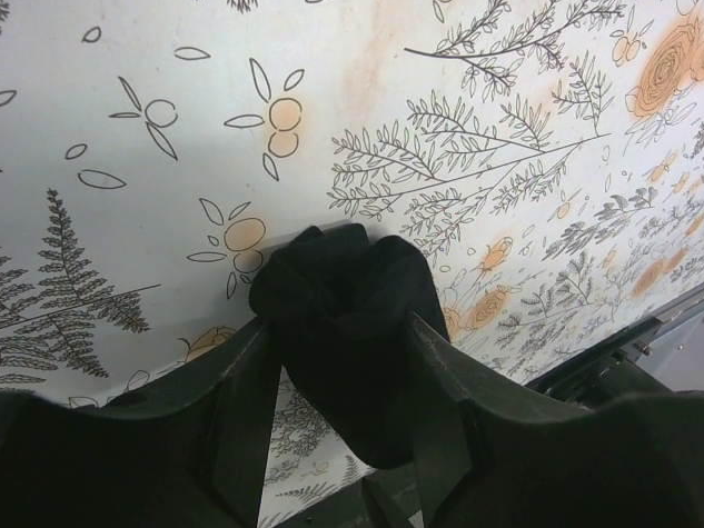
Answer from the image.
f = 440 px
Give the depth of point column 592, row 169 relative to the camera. Maybe 0.220 m.
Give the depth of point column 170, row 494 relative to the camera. Maybe 0.061 m.
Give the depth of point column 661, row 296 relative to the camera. Maybe 0.428 m.
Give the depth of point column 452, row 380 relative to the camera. Maybe 0.085 m.
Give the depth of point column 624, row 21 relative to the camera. Maybe 0.172 m.
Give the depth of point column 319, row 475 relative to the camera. Maybe 0.241 m.
